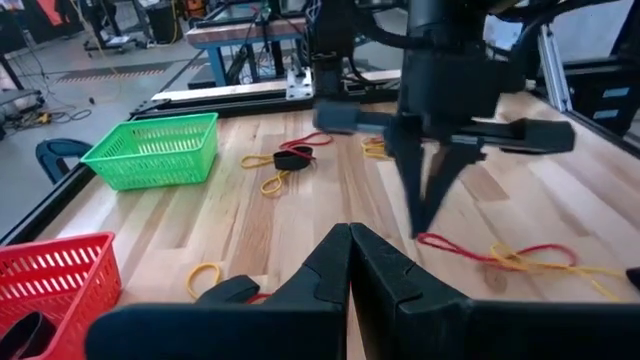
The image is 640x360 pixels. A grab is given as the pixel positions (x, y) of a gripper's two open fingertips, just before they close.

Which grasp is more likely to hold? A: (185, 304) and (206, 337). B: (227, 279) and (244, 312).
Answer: B

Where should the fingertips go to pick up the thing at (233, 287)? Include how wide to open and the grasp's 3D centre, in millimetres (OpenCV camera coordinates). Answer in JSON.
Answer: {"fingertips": [[218, 274], [247, 323]], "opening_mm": 62, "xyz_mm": [-77, 98, 277]}

